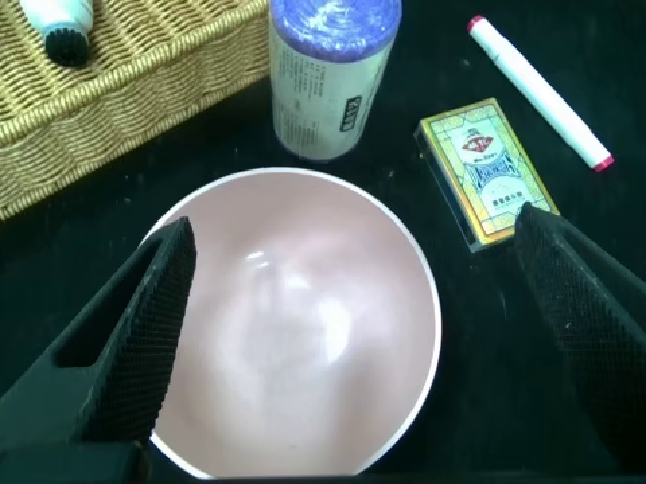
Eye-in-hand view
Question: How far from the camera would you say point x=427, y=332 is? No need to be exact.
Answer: 21 centimetres

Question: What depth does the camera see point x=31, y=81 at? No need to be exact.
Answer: 29 centimetres

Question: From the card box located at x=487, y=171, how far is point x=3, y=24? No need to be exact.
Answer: 35 centimetres

